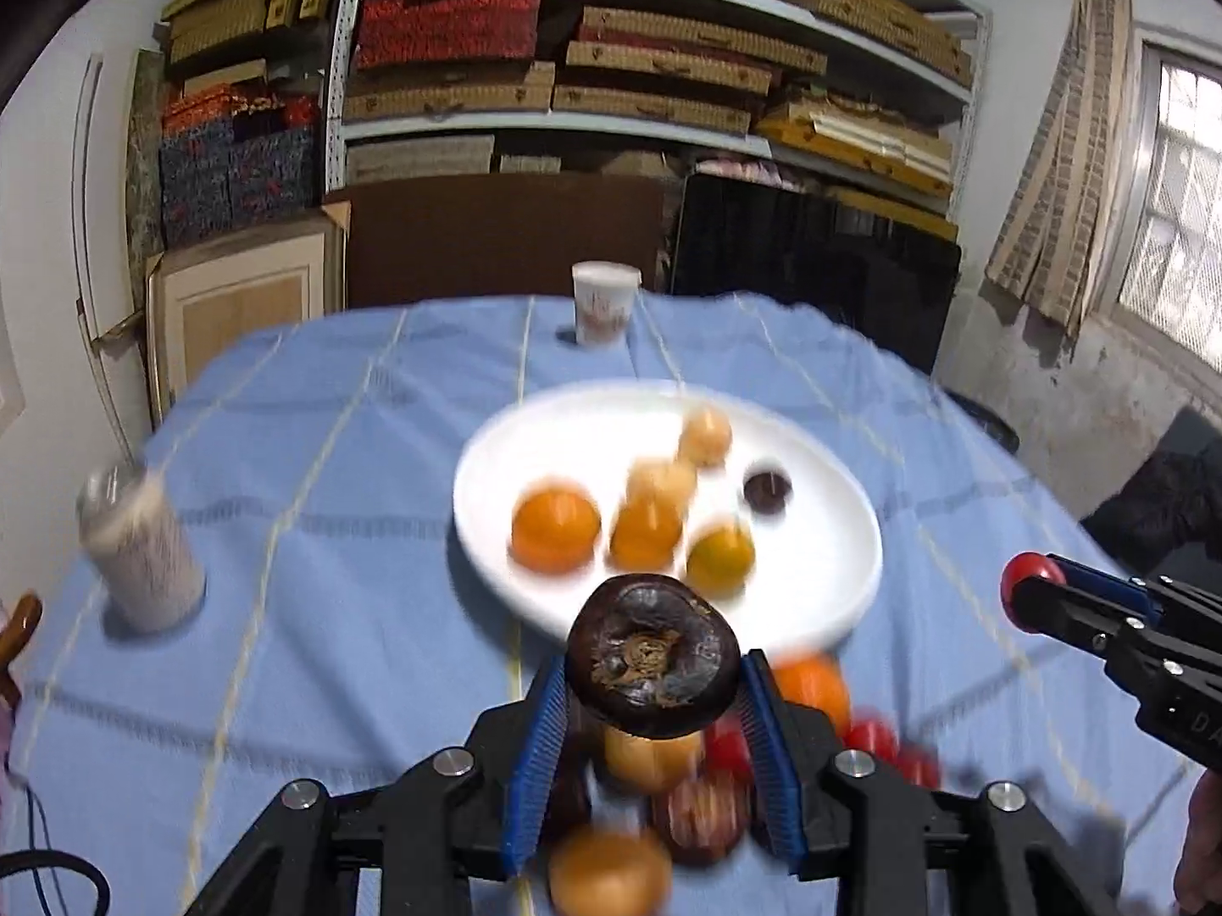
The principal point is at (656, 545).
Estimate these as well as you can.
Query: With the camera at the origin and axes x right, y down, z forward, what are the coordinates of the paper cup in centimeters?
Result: (-4.6, -24.8, 48.0)
